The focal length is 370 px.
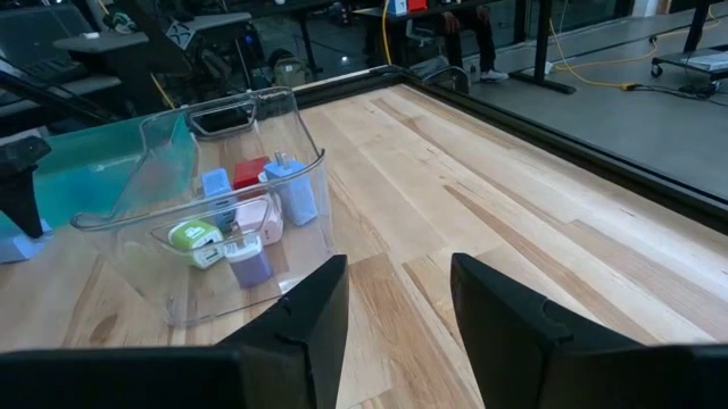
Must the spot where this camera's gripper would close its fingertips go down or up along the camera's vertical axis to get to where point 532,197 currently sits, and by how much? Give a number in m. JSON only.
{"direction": "up", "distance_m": 0.027}

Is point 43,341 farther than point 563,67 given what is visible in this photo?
No

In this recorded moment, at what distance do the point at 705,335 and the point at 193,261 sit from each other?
0.34m

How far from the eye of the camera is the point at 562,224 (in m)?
0.33

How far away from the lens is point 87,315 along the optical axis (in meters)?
0.32

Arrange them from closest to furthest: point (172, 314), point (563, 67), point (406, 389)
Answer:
point (406, 389) → point (172, 314) → point (563, 67)

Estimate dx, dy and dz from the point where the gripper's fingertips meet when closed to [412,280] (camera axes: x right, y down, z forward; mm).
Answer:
(23, 41, 187)

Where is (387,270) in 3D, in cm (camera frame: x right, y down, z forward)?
(1.4, 5.5, 30.9)

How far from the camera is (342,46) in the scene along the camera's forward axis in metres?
3.19

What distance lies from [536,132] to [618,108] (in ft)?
8.87

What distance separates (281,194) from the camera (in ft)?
0.85

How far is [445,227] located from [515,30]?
3.88 m

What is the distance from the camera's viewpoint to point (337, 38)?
3.16m

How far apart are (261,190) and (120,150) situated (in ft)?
1.62

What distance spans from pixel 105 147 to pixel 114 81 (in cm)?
61.1

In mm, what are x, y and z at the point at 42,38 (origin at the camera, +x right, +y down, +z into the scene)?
(-2162, -1106, 2411)

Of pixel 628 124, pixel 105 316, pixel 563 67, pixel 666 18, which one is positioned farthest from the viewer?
pixel 666 18

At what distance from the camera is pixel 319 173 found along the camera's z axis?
0.27 metres

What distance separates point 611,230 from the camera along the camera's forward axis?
311 mm

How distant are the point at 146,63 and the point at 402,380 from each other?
120.3cm

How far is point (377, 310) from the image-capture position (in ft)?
0.90

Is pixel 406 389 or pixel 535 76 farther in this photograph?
pixel 535 76

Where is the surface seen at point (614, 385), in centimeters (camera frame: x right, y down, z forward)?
(3.1, 2.3, 4.6)

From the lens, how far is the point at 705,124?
7.317 feet

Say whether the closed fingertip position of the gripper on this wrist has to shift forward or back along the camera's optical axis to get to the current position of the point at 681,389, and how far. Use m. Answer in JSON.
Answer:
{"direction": "back", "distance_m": 0.071}

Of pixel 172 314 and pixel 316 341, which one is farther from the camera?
pixel 172 314

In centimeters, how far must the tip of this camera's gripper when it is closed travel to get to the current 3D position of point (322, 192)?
17.6
